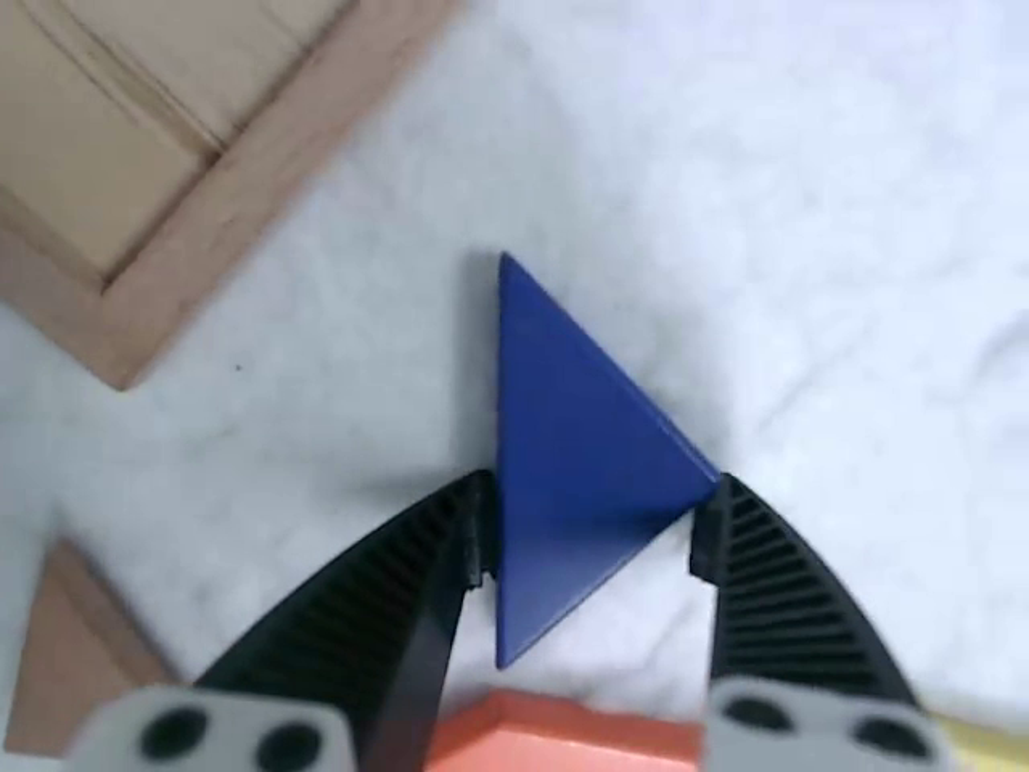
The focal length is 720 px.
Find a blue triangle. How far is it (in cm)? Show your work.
Pixel: (598, 473)
Edges: (497, 461), (706, 461)
Span in the image = 706 − 497 = 209 px
Actual span ≈ 3.2 cm
Depth = focal length × actual span / span in the image = 720 × 3.2 / 209 = 11.0 cm
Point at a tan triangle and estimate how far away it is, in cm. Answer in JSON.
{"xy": [87, 655], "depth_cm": 11.7}
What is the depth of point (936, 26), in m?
0.104
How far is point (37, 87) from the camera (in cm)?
10.0
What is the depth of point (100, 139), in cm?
10.3
